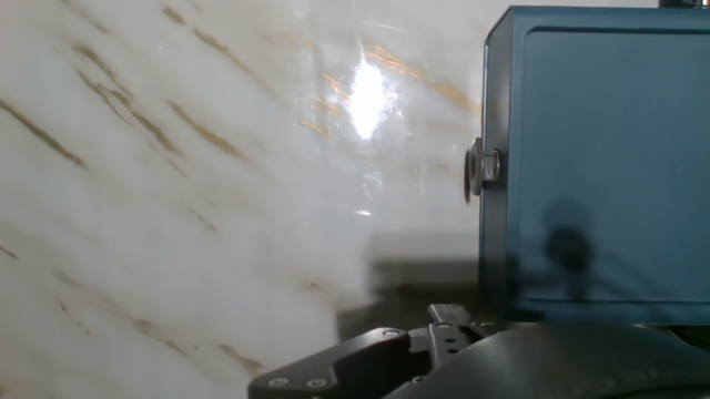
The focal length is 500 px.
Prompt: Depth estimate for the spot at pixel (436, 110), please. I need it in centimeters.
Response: 39.4

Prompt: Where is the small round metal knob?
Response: It is on the left side of the box.

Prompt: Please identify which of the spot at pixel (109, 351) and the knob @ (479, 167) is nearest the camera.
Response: knob @ (479, 167)

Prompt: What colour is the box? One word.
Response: Blue

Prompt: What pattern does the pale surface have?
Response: It has a marble-like pattern of brownish-gold diagonal streaks.

